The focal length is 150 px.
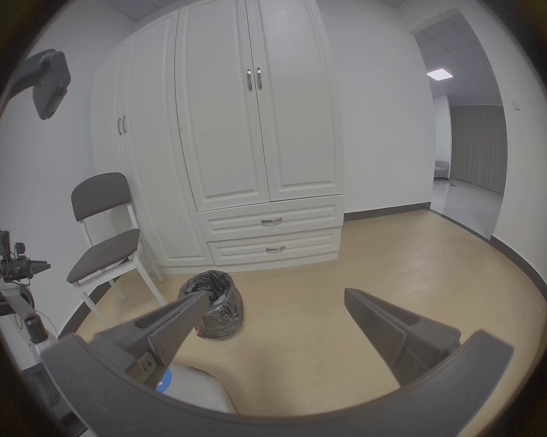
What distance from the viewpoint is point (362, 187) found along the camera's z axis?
1283mm

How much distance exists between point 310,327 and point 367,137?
4.929ft

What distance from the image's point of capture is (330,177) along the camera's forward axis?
0.707 metres

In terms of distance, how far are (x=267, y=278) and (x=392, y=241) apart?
1026 millimetres

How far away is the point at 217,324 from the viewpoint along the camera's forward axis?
0.421 m

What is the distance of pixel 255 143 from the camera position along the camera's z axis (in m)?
0.638

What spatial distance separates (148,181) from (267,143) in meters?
0.697

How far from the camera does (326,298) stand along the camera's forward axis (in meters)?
0.666

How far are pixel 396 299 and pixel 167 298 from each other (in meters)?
1.294

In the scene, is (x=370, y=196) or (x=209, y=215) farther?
(x=370, y=196)

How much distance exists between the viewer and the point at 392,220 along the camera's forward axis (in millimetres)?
1296

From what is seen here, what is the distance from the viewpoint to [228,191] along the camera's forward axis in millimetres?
719

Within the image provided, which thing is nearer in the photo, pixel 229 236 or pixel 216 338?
pixel 216 338

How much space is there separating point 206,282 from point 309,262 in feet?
2.035

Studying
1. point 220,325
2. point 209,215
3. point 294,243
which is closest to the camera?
point 220,325

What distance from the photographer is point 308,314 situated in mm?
601

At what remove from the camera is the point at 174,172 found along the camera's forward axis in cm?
66.3

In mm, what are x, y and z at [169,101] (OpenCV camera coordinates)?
(-524, -591, 517)

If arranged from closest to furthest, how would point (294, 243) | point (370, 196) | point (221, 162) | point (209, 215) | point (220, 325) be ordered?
point (220, 325) < point (221, 162) < point (209, 215) < point (294, 243) < point (370, 196)

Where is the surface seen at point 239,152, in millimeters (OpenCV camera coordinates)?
(-159, -314, 649)

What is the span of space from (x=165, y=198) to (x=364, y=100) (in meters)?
1.727

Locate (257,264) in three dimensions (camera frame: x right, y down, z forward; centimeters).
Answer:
(-9.7, 28.8, 90.4)

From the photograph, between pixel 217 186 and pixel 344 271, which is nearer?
pixel 217 186
